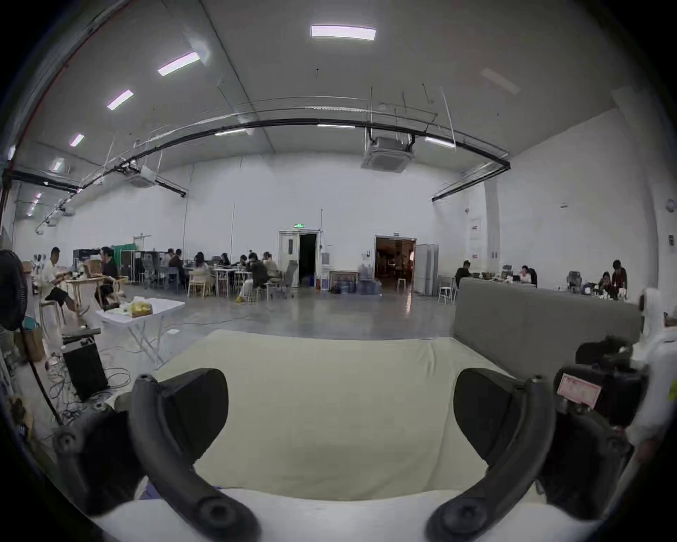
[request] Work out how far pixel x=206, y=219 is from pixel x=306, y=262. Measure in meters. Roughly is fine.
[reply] 4.62m.
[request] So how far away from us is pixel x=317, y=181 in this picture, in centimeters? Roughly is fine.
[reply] 712cm.
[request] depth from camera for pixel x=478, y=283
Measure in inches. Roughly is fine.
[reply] 48in.
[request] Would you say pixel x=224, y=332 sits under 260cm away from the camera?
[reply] Yes.
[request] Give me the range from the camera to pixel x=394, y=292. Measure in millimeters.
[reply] 7247mm.
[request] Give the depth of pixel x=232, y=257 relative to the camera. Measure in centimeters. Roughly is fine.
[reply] 704cm.
